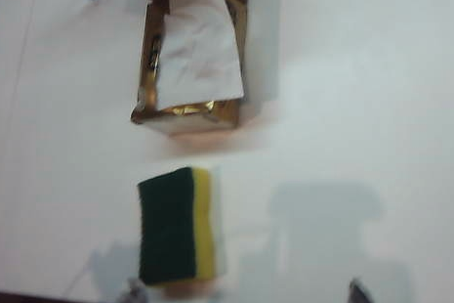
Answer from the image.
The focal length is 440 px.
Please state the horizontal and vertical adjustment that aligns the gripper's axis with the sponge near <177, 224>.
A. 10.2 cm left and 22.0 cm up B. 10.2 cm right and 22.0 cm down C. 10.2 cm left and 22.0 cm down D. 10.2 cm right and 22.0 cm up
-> C.
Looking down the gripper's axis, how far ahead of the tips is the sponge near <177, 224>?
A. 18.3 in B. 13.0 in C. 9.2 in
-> C.
